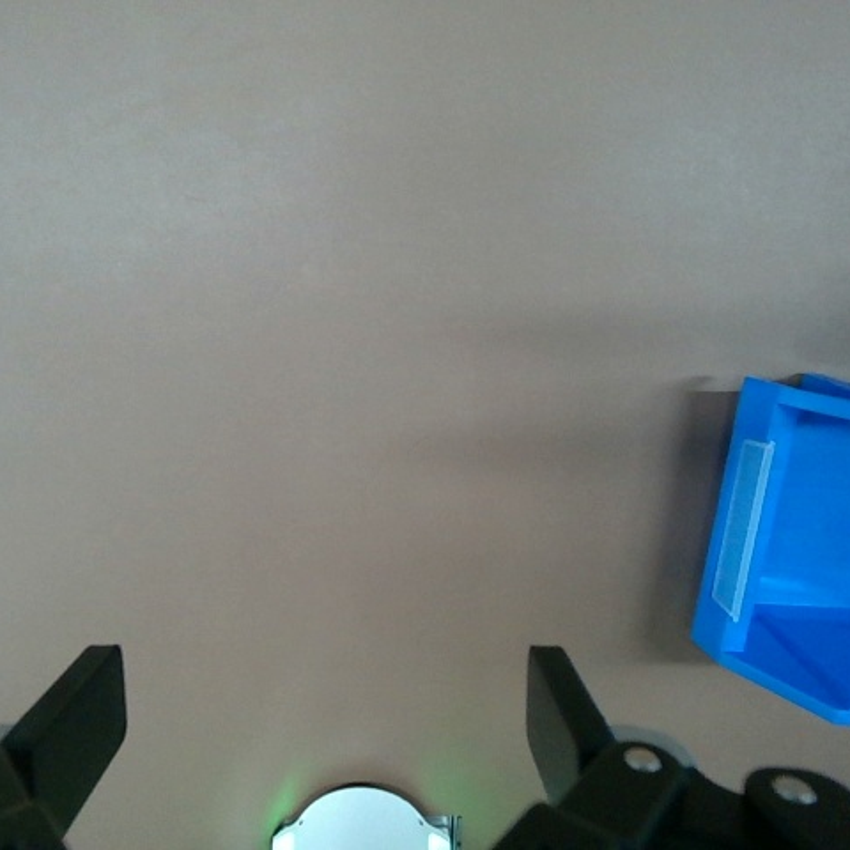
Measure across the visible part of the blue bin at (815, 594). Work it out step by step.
Actual span: about 27.1 cm
Opposite edges: (811, 376), (811, 710)
Span in pixels = 710 - 376 = 334 px
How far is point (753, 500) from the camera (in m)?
0.563
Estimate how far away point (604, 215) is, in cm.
55.8
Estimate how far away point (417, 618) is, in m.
0.659
